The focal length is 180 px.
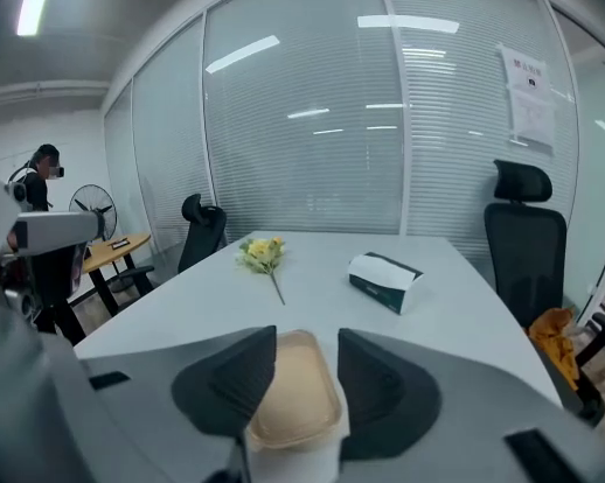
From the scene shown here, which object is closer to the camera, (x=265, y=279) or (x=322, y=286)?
(x=322, y=286)

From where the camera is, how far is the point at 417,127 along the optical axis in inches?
22.75

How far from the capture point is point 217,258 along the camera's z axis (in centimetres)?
69.2

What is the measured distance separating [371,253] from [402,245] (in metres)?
0.296

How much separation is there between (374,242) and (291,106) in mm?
738

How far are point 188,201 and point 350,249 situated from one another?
942 millimetres

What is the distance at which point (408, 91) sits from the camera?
526mm

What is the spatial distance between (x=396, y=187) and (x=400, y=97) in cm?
39.5

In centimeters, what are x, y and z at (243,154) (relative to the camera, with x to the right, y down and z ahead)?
(-32.6, -47.7, 88.8)

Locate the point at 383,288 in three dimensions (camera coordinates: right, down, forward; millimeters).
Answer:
(174, 102, 350)

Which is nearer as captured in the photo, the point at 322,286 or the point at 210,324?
the point at 210,324

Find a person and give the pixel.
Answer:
[43, 174]

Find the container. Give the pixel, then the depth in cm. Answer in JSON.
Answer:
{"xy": [293, 403], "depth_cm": 19.7}

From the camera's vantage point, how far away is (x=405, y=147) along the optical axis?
617 mm

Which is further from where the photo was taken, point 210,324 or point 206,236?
point 206,236

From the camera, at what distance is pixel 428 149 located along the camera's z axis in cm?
59.6

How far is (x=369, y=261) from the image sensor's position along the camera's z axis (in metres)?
0.394

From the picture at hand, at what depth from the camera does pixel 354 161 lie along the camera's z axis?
0.724m

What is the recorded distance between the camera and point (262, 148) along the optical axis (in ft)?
2.766
